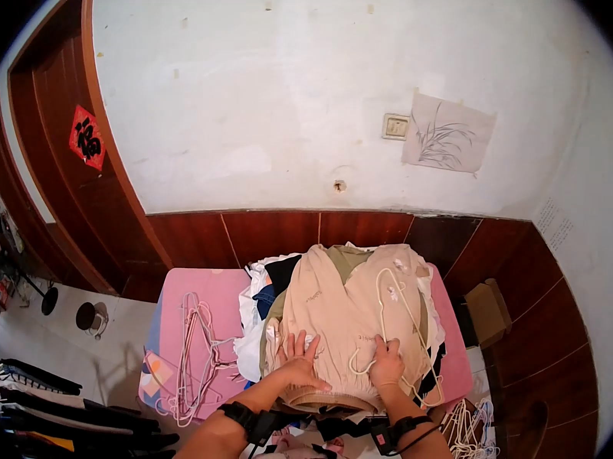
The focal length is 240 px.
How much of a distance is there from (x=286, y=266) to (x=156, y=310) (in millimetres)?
567

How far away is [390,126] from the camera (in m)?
0.667

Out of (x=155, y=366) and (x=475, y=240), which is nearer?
(x=155, y=366)

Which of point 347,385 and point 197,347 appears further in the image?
point 197,347

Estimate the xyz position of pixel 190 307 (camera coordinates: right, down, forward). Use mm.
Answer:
(-443, 289, 781)

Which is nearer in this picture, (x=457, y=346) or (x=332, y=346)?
(x=332, y=346)

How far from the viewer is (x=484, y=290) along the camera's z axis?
1.216 metres

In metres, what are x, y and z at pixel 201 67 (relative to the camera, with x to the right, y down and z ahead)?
(-0.312, -0.490, 0.529)

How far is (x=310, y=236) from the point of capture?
38.00 inches

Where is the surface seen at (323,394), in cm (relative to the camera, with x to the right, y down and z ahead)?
(3.7, 37.3, 43.8)

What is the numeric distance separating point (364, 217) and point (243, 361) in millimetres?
689

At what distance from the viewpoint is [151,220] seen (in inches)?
36.38

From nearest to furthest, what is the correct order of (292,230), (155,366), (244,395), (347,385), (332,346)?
1. (244,395)
2. (347,385)
3. (332,346)
4. (155,366)
5. (292,230)

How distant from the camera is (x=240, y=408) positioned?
0.302 m

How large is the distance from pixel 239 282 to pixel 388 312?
1.880 ft

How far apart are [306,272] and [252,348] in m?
0.282

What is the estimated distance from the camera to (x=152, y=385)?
0.538 meters

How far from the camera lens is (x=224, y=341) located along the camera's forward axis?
2.275 feet

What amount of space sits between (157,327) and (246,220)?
1.852 ft

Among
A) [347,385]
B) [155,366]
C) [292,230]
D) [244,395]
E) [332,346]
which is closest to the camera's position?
[244,395]

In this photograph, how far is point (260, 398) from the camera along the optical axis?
0.346m

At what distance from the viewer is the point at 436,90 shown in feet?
1.872

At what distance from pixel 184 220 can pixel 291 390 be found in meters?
0.809
